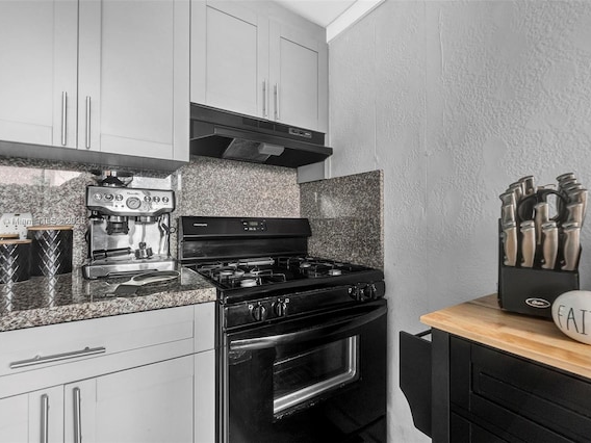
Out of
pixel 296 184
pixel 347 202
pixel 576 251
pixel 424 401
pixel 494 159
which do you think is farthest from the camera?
pixel 296 184

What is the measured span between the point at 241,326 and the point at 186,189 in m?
0.94

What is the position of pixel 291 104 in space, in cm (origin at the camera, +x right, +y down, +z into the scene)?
(-2, -70, 173)

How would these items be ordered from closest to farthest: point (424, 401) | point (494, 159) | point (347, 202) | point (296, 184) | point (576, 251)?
point (576, 251) → point (424, 401) → point (494, 159) → point (347, 202) → point (296, 184)

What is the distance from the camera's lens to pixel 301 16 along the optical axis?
69.8 inches

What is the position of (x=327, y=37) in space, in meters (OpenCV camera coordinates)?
(0.20, -1.20, 1.90)

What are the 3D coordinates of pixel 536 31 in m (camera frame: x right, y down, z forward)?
(0.83, -0.66, 1.04)

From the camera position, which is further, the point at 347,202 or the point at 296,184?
the point at 296,184

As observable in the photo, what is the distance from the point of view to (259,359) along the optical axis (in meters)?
1.10

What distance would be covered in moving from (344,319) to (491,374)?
27.5 inches

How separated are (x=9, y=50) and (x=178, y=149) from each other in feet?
2.10

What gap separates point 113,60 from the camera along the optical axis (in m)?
1.17

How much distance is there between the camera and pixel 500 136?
1125 millimetres

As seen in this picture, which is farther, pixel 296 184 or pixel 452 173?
pixel 296 184

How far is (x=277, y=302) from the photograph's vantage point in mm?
1167

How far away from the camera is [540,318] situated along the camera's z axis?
0.78 meters

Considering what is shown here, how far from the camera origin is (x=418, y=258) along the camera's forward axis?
141cm

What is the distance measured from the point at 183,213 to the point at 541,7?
5.79 ft

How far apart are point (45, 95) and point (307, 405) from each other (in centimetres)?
160

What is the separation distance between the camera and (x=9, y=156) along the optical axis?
1.24 metres

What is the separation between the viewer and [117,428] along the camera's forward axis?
0.89 meters

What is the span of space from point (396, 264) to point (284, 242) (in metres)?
0.75
